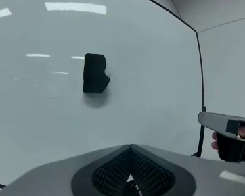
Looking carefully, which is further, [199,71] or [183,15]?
[183,15]

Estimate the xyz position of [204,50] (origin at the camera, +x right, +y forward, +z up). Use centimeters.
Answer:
(101.6, 97.2, 60.1)

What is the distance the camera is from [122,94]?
337 mm

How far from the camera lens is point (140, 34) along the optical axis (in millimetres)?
374

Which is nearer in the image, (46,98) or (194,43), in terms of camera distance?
(46,98)

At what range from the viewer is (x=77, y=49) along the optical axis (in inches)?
11.06

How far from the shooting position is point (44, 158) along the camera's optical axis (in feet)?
0.776

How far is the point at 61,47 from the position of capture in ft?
0.861

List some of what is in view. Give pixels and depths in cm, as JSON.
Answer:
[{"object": "eraser", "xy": [95, 74], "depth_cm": 26.6}]

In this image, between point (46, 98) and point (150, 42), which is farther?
point (150, 42)

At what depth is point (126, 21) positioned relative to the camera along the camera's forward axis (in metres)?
0.347

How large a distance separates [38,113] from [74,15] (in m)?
0.326

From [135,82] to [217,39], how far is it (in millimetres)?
1351

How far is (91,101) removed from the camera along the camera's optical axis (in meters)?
0.298

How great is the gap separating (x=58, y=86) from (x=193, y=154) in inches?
30.81

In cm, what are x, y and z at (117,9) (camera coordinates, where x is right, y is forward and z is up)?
(-2.7, 33.2, 35.3)

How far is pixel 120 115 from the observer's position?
33.3 cm

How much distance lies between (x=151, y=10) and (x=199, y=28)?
1162 mm
